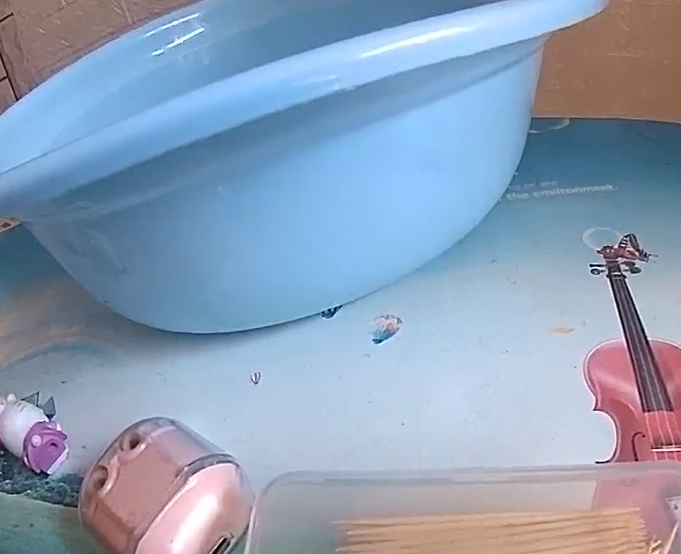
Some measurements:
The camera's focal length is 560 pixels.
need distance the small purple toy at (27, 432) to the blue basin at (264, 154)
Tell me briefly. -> It comes to 12.9 cm.
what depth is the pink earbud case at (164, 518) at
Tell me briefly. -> About 11.5 cm.
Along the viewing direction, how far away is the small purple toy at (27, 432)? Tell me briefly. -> The depth is 17.2 cm.
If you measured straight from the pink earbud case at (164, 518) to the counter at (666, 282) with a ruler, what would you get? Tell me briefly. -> That's roughly 17.2 cm.
